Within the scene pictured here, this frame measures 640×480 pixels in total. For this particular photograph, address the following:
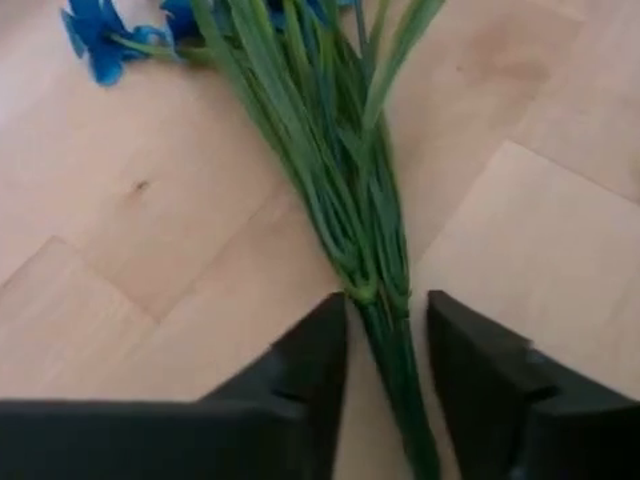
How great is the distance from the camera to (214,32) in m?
0.14

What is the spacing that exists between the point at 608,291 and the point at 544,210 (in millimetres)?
27

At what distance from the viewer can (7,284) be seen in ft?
0.44

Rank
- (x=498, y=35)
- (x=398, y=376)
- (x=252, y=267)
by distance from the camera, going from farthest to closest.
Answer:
(x=498, y=35) > (x=252, y=267) > (x=398, y=376)

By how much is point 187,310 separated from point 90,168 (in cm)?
6.3

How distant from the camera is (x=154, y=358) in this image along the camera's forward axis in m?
0.12

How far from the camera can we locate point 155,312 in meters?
0.12

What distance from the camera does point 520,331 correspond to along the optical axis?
10.7cm

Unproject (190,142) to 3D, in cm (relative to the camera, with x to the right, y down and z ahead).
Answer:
(-4.3, -3.2, 14.6)

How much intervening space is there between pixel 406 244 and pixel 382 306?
0.02 m

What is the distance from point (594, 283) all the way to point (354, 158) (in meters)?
0.07

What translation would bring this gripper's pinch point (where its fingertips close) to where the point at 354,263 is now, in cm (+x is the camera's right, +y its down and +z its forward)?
(-0.8, -1.4, 0.3)

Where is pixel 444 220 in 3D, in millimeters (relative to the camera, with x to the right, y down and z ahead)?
(36, -6, 122)

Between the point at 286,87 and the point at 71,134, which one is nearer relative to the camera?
the point at 286,87

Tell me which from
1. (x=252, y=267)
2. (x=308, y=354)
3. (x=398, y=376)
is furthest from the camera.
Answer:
(x=252, y=267)

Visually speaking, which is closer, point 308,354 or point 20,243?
point 308,354

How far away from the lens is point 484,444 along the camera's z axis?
7.0 centimetres

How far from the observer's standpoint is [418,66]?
14.6cm

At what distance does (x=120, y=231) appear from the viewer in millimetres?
136

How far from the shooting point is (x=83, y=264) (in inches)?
5.24

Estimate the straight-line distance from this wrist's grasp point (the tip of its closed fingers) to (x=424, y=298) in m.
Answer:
0.01

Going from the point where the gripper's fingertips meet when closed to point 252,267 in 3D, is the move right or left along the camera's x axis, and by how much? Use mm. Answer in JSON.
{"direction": "left", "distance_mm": 36}

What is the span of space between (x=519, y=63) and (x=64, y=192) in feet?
0.51

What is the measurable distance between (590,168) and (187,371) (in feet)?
0.42

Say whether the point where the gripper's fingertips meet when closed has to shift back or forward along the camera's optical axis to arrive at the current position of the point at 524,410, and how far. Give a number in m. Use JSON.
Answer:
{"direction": "back", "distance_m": 0.052}

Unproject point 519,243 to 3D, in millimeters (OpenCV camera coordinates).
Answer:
(55, 1, 116)
